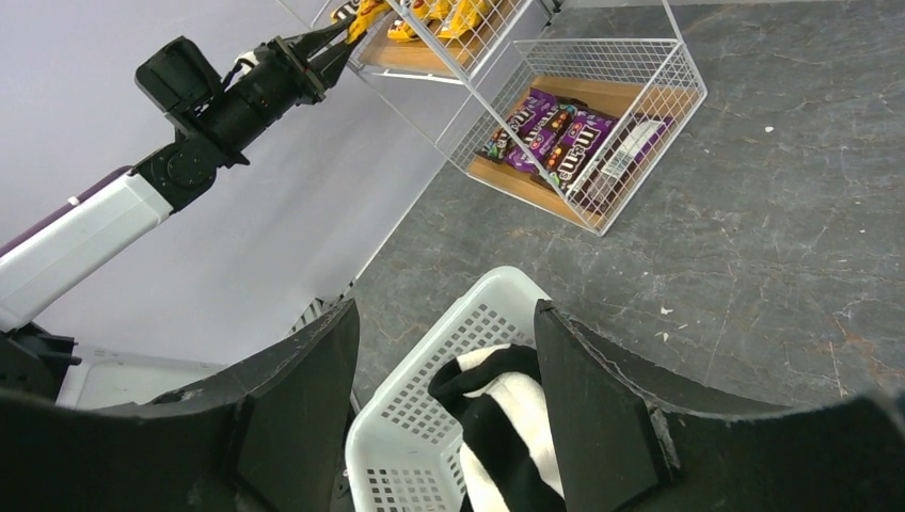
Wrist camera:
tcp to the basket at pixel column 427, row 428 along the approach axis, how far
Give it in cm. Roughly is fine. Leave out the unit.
9
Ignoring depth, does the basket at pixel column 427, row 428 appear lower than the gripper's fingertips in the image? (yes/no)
yes
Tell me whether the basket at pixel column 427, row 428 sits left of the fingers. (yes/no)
yes
